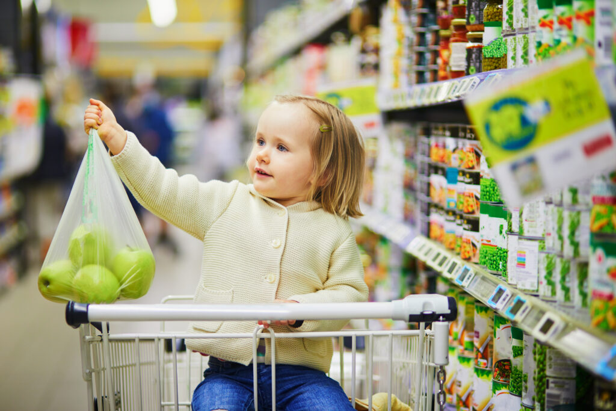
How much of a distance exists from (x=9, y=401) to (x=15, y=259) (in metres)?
2.78

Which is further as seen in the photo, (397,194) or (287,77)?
(287,77)

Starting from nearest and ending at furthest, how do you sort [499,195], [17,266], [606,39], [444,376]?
[606,39], [444,376], [499,195], [17,266]

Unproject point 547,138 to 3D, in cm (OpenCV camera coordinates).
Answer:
(38, -11, 100)

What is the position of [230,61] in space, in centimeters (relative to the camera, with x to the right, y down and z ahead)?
(-160, -296, 1279)

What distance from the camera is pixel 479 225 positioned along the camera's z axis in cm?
167

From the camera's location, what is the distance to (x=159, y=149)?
703 cm

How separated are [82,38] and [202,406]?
10930 millimetres

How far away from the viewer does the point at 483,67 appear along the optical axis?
5.36 ft

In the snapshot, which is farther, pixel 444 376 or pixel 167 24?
pixel 167 24

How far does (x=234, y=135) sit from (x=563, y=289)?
29.4 feet

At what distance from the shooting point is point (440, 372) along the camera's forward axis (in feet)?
4.29

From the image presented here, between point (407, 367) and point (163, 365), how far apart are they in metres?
0.65

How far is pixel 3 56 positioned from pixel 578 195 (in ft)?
16.0

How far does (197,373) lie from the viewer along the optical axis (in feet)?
6.60

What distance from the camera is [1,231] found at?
16.0 feet

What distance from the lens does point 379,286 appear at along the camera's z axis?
287 centimetres

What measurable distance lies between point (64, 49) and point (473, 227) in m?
10.3

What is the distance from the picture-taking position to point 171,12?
38.7 ft

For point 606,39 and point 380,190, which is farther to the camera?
point 380,190

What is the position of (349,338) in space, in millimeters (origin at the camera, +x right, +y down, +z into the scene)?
(146, 465, 2184)

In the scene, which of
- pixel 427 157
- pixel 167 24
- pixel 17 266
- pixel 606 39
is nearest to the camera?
pixel 606 39

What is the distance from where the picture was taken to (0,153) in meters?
4.47
